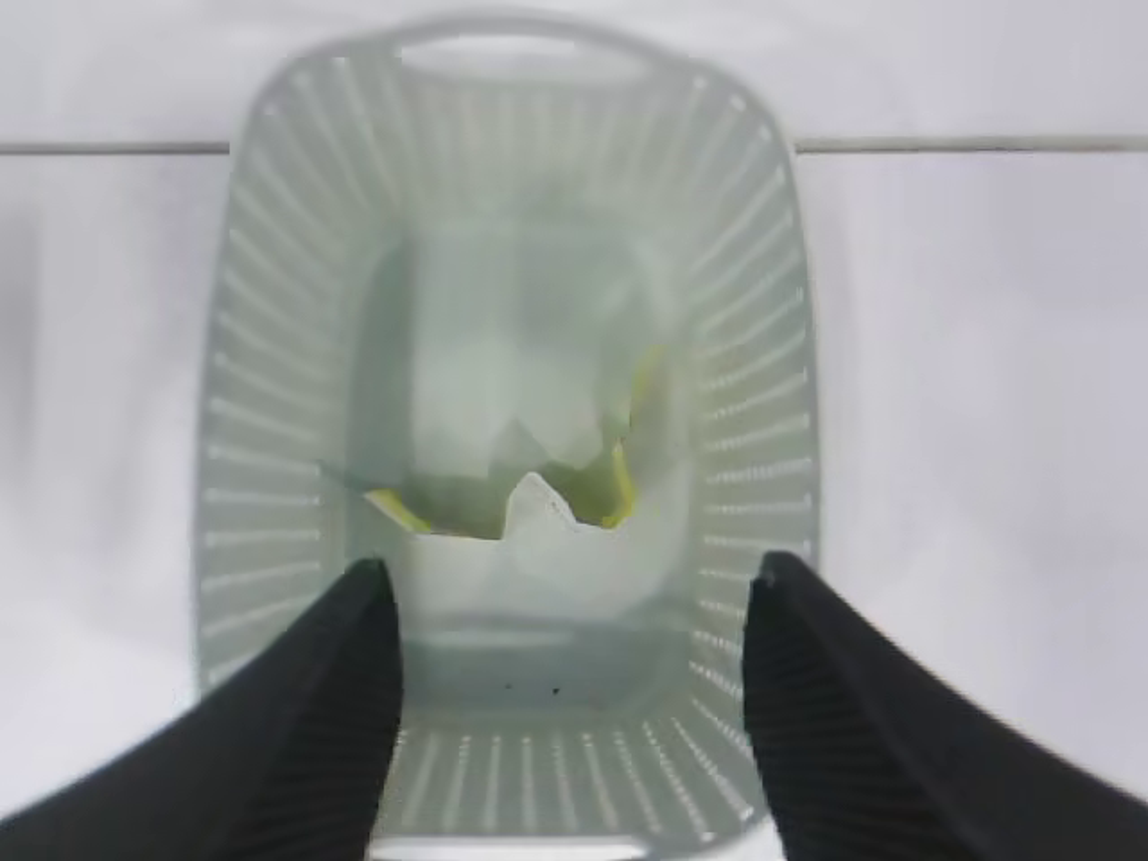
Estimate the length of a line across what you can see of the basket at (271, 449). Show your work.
Physical size ≈ 15.9 cm
Edges: (200, 437), (817, 437)
Size in the image = 817 − 200 = 617 px
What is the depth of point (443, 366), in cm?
30.8
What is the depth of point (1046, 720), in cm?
30.7
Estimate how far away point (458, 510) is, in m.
0.302
